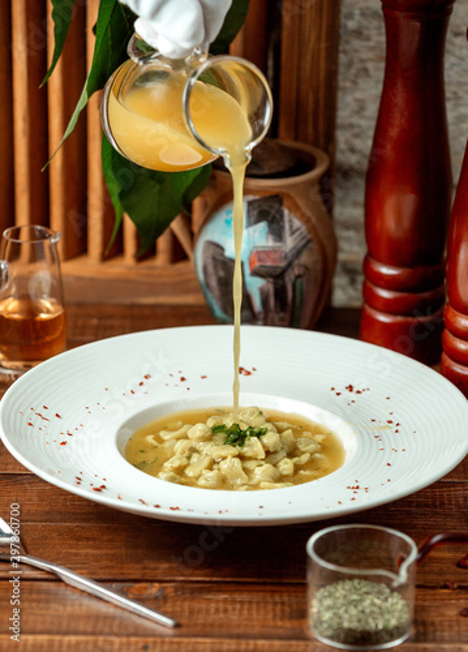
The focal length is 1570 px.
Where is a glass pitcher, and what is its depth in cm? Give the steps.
Position in the image: (184, 108)
Endpoints: (102, 110), (271, 106)
Size in the image = sqrt((271 - 102)^2 + (110 - 106)^2) = 169 px
Physical size ≈ 10.2 cm
Depth = focal length * physical size / size in the image = 1570 * 10.2 / 169 = 94.8 cm
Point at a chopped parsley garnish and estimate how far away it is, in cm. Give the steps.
Position in the image: (237, 433)
Endpoints: (211, 430), (265, 433)
Size in the image = sqrt((265 - 211)^2 + (433 - 430)^2) = 54 px
Physical size ≈ 3.4 cm
Depth = focal length * physical size / size in the image = 1570 * 3.4 / 54 = 98.9 cm
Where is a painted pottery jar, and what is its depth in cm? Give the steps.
Position in the image: (270, 237)
Endpoints: (256, 322), (287, 142)
Size in the image = sqrt((287 - 256)^2 + (322 - 142)^2) = 183 px
Physical size ≈ 13.6 cm
Depth = focal length * physical size / size in the image = 1570 * 13.6 / 183 = 116.7 cm
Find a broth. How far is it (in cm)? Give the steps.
Position in the image: (235, 462)
Endpoints: (125, 449), (344, 454)
Size in the image = sqrt((344 - 125)^2 + (454 - 449)^2) = 219 px
Physical size ≈ 13.8 cm
Depth = focal length * physical size / size in the image = 1570 * 13.8 / 219 = 98.9 cm
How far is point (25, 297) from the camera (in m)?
1.137
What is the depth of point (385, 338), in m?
1.145
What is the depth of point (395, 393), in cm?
103.8
